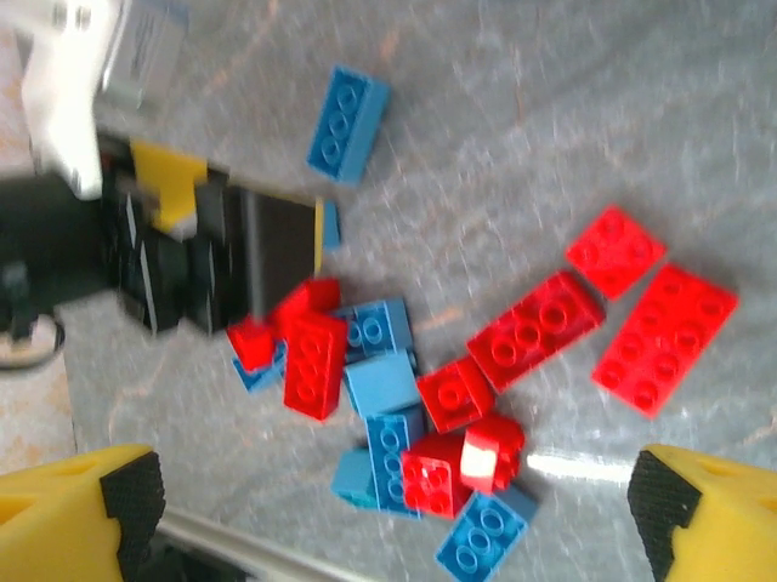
**Question:** If I stand where the camera is, which way do I move my hand to go from the blue brick located at (x=357, y=97) to the red lego located at (x=681, y=312), right or left?
**Answer:** right

**Question:** Would the blue brick located at (x=357, y=97) have a smaller row number than the red lego located at (x=681, y=312) in an image array where row 0 is the top?
**Answer:** yes

**Question:** With pixel rows counted downward from the top edge, which has the smaller row number, the blue brick located at (x=357, y=97) or the red lego located at (x=681, y=312)?
**Answer:** the blue brick

**Question:** Which side of the red lego located at (x=681, y=312) needs a block so the blue brick located at (x=357, y=97) can't slide sideways into it, left or right, from the camera's view?
**Answer:** left

